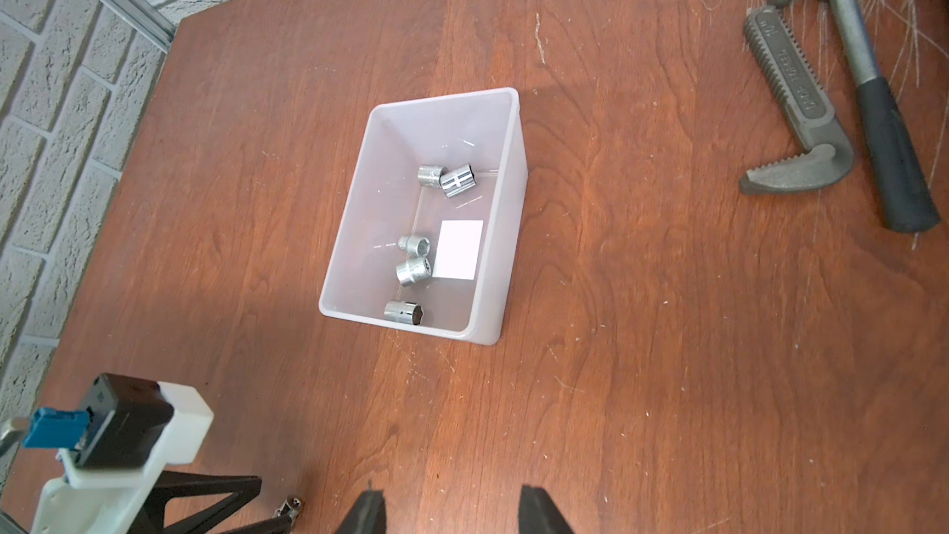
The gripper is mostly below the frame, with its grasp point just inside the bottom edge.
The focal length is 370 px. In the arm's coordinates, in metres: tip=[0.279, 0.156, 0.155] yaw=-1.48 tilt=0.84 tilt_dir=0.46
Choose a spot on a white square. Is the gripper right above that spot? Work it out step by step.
White square: pixel (459, 233)
Where the gripper would land: (546, 462)
Error right in the image: about -0.058 m
Error up in the image: about 0.156 m
Image right, in the arm's axes = (cos(yaw), sin(yaw)) = (cos(-1.48), sin(-1.48)) = (0.091, -0.996)
Image up, in the arm's axes = (-sin(yaw), cos(yaw)) = (0.996, 0.091)
Move = error right * image right + error up * image up = -0.058 * (0.091, -0.996) + 0.156 * (0.996, 0.091) = (0.150, 0.072) m
Goal = tip + move = (0.279, 0.156) + (0.150, 0.072) = (0.429, 0.228) m
Length of the move = sqrt(0.150^2 + 0.072^2) = 0.166 m
Lined up (within 0.02 m)? 0.166 >= 0.02, so no
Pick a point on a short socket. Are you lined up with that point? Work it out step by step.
Short socket: pixel (415, 270)
Where the gripper would land: (546, 462)
Error right in the image: about -0.090 m
Error up in the image: about 0.127 m
Image right, in the arm's axes = (cos(yaw), sin(yaw)) = (cos(-1.48), sin(-1.48)) = (0.091, -0.996)
Image up, in the arm's axes = (-sin(yaw), cos(yaw)) = (0.996, 0.091)
Move = error right * image right + error up * image up = -0.090 * (0.091, -0.996) + 0.127 * (0.996, 0.091) = (0.118, 0.101) m
Goal = tip + move = (0.279, 0.156) + (0.118, 0.101) = (0.397, 0.257) m
Length of the move = sqrt(0.118^2 + 0.101^2) = 0.155 m
Lined up (within 0.02 m)? 0.155 >= 0.02, so no
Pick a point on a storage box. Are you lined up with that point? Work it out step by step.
Storage box: pixel (452, 130)
Where the gripper would land: (546, 462)
Error right in the image: about -0.047 m
Error up in the image: about 0.209 m
Image right, in the arm's axes = (cos(yaw), sin(yaw)) = (cos(-1.48), sin(-1.48)) = (0.091, -0.996)
Image up, in the arm's axes = (-sin(yaw), cos(yaw)) = (0.996, 0.091)
Move = error right * image right + error up * image up = -0.047 * (0.091, -0.996) + 0.209 * (0.996, 0.091) = (0.204, 0.066) m
Goal = tip + move = (0.279, 0.156) + (0.204, 0.066) = (0.483, 0.222) m
Length of the move = sqrt(0.204^2 + 0.066^2) = 0.214 m
Lined up (within 0.02 m)? 0.214 >= 0.02, so no
